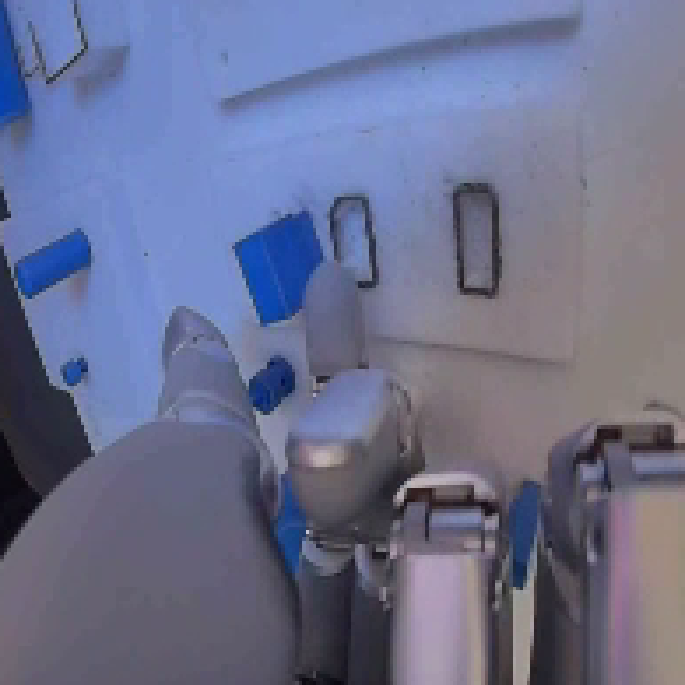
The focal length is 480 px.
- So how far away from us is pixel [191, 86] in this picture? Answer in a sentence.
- In this image, the depth of pixel [191, 86] is roughly 16.1 centimeters.
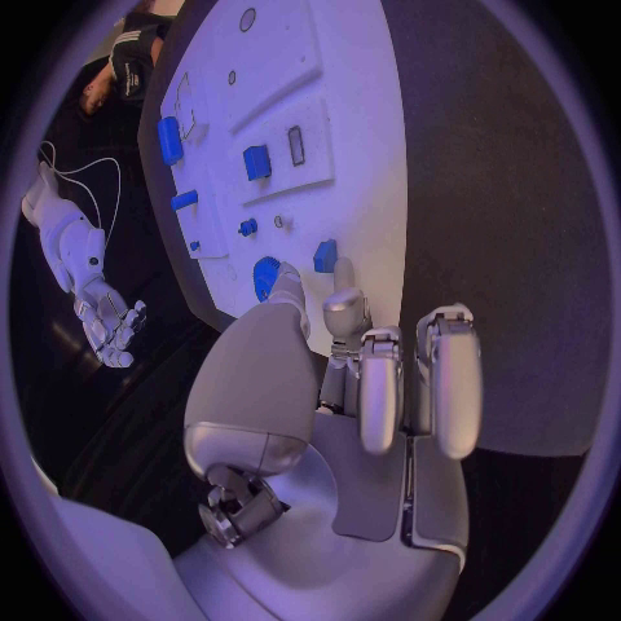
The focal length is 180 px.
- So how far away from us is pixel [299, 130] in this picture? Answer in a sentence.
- In this image, the depth of pixel [299, 130] is roughly 10.5 centimeters.
